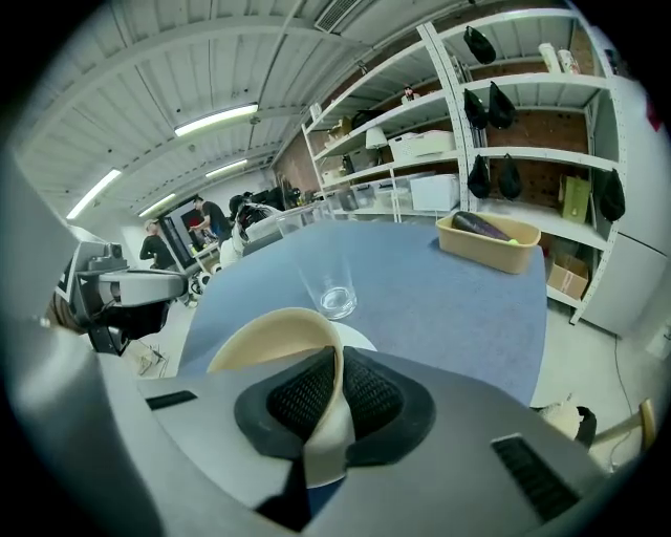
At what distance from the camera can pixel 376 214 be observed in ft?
5.91

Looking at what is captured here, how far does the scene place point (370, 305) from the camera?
0.647 feet

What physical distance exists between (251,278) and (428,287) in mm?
406

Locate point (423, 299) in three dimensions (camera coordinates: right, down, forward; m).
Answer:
(0.104, 0.037, 0.179)

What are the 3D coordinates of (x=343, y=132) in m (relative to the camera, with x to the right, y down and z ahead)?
(0.057, -1.505, 1.418)

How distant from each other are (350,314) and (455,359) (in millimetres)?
123

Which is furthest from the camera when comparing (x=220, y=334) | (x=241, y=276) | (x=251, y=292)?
(x=241, y=276)

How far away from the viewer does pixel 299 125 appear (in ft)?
8.58

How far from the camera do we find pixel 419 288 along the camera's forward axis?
19.5 cm

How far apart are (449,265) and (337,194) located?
210.2 cm

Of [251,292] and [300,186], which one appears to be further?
[300,186]

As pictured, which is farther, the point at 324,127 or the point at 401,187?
the point at 324,127

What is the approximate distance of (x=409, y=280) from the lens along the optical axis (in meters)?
0.22

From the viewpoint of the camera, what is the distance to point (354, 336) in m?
0.14

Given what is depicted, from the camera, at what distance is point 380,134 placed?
3.842 ft

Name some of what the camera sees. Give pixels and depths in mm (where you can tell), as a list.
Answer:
- plate (358,337): 142 mm
- yellow tray (489,243)
- purple eggplant (478,223): 208 mm
- clear empty glass (327,278)

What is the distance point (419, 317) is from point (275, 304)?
22.1 centimetres

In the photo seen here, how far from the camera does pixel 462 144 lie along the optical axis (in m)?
0.68
